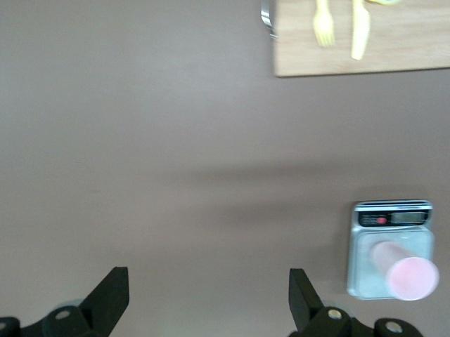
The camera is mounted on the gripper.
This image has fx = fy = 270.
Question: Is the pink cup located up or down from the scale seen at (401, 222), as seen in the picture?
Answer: down

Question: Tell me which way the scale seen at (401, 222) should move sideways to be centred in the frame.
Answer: left

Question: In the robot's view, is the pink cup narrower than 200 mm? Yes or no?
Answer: yes

